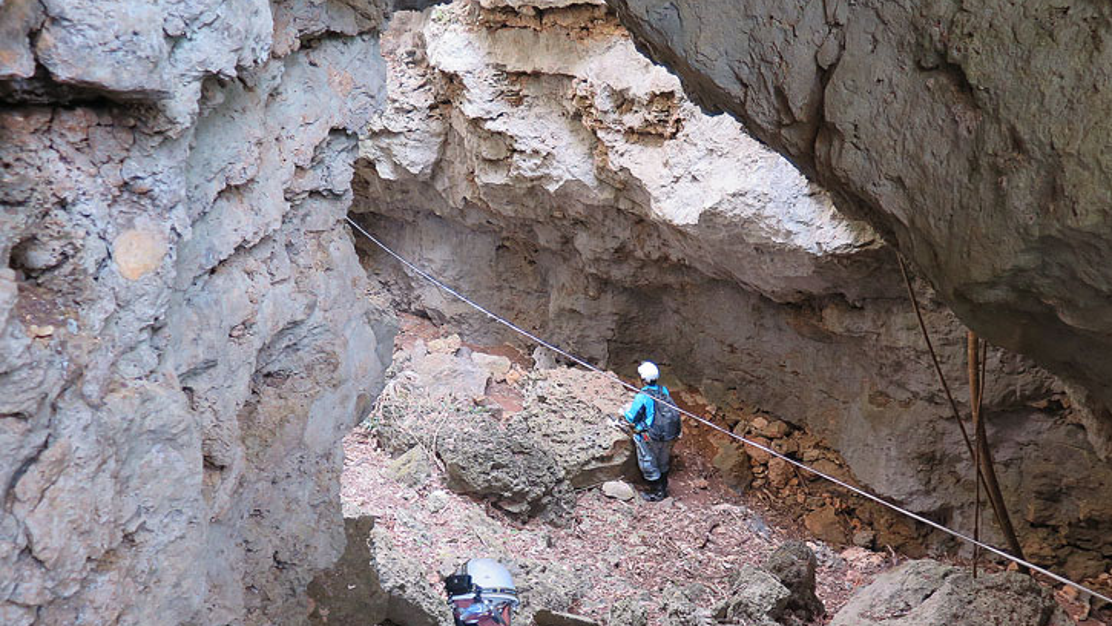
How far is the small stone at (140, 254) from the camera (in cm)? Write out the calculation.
Edges: (112, 250), (167, 250)
Actual size ≈ 13.7 cm
Size in pixels = 167 − 112 = 55 px
Focal length ≈ 910 px
Depth = focal length × actual size / size in pixels = 910 × 13.7 / 55 = 226.7 cm
